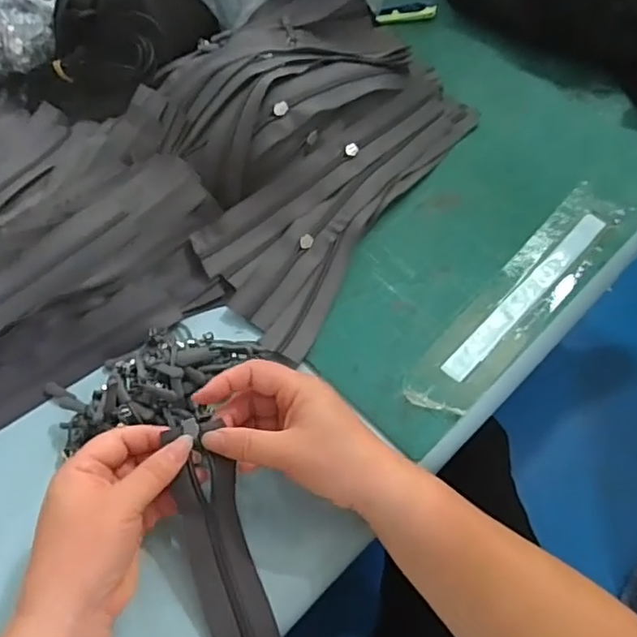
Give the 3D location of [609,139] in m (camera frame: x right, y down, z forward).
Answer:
(0.290, -0.178, 0.568)

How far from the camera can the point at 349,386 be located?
440 millimetres

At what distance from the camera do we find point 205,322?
46.6cm

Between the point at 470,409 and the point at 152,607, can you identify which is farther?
the point at 470,409

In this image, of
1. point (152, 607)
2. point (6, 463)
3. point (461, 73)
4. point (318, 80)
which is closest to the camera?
point (152, 607)

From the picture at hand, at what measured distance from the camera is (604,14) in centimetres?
57.5

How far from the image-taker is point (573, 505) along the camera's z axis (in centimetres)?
108.9

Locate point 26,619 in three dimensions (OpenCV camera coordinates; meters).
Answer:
(-0.151, 0.156, 0.295)

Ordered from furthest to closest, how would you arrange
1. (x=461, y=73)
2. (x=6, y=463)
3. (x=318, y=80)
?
(x=461, y=73), (x=318, y=80), (x=6, y=463)

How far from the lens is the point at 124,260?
1.491 ft

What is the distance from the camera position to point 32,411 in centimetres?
43.4

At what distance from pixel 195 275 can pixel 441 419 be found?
22.7cm

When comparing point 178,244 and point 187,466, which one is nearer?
point 187,466

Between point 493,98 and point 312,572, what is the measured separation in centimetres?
48.5

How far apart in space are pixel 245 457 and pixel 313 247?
0.672 feet

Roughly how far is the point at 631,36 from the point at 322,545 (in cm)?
56.9

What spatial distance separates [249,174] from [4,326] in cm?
22.3

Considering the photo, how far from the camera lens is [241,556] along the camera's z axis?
372 millimetres

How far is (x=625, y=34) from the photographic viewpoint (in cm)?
57.5

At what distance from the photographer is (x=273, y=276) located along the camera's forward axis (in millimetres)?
481

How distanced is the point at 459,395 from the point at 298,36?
14.20 inches

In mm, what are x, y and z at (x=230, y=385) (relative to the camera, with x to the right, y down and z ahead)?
(-58, 44, 377)

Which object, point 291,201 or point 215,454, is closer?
point 215,454
